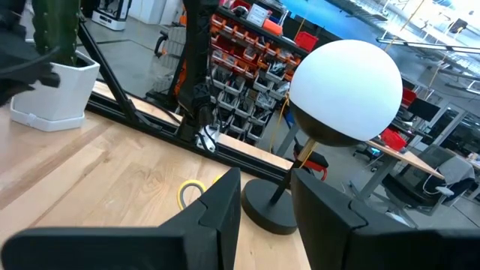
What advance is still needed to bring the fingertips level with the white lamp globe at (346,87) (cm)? 30.5
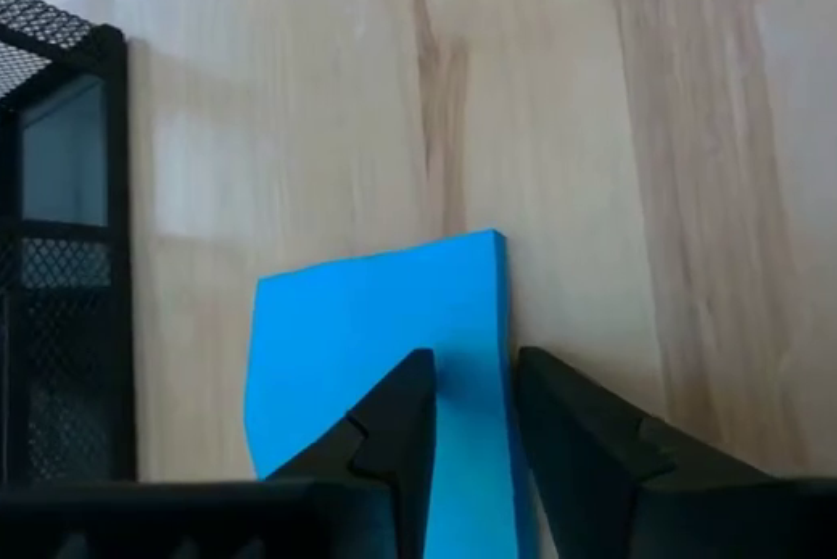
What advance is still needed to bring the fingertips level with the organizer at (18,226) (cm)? 6.0
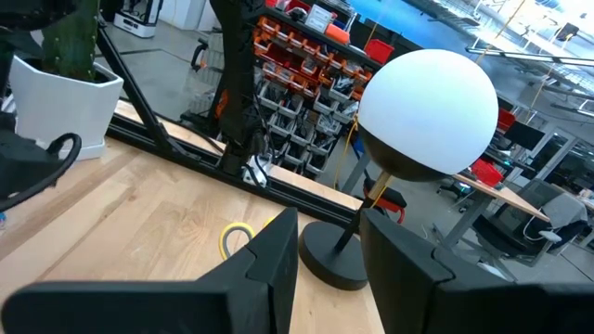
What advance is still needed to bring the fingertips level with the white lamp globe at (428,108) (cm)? 30.5
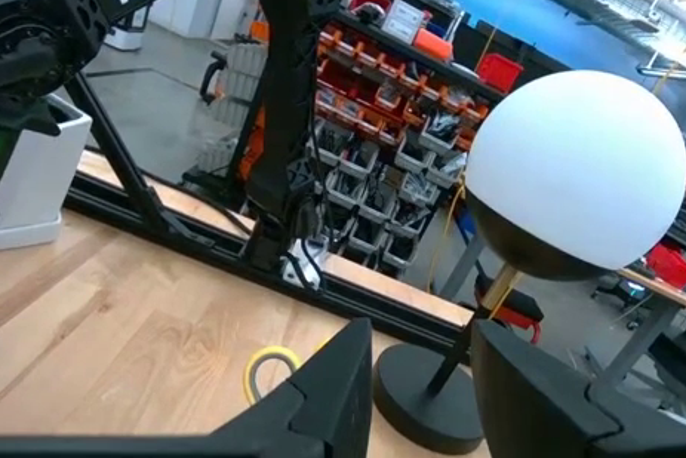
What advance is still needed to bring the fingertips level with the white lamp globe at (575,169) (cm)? 30.3
